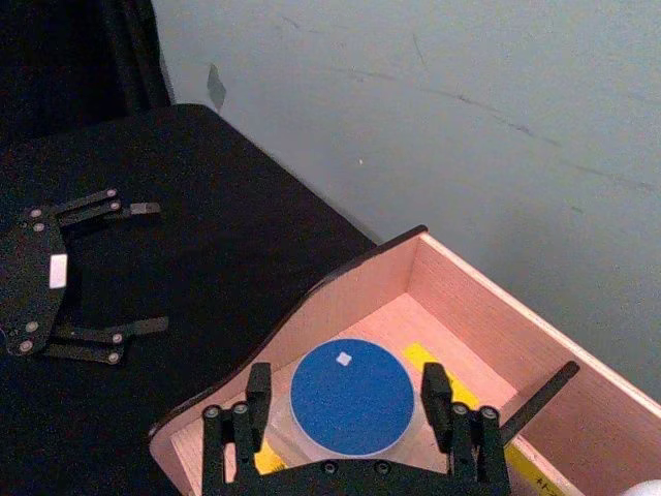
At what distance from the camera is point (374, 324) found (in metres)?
0.27

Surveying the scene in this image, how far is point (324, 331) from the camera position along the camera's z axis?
0.25 m

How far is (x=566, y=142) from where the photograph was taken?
0.25 m

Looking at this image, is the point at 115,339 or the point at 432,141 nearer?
the point at 115,339

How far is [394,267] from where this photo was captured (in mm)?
253

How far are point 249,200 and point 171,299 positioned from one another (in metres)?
0.17

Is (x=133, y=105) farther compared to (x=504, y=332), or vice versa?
(x=133, y=105)

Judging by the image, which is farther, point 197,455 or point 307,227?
point 307,227

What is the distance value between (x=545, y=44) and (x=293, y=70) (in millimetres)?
282

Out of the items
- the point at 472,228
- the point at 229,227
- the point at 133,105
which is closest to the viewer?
the point at 472,228

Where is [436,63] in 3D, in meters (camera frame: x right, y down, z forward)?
(0.080, -0.137, 0.299)

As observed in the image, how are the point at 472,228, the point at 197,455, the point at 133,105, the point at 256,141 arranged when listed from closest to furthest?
1. the point at 197,455
2. the point at 472,228
3. the point at 256,141
4. the point at 133,105

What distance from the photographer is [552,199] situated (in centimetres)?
27.2

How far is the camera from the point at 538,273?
1.003 ft

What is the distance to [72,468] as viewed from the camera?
27.4 cm

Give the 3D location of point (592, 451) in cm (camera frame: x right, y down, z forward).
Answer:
(13.5, 10.4, 20.6)

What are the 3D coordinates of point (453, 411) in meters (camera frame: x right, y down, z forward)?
(0.043, 0.056, 0.138)

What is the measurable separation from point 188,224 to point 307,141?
0.17m

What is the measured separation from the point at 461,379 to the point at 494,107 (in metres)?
0.18

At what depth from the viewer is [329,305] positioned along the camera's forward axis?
0.764 feet

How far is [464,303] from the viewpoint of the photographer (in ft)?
0.79

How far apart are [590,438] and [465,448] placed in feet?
0.41

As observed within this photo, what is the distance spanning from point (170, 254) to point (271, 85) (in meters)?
0.24
